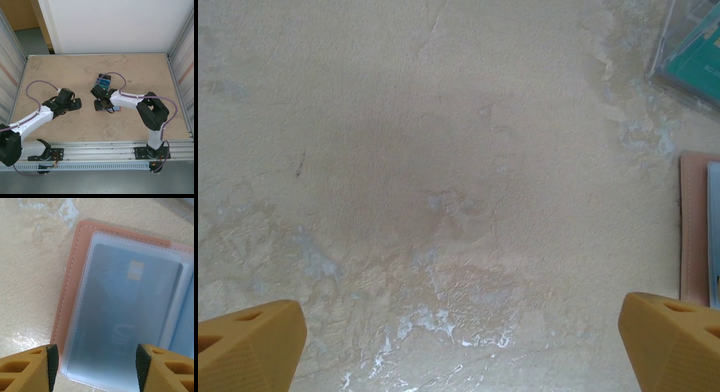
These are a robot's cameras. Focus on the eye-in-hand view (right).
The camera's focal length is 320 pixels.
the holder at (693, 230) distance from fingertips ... 18.9 cm
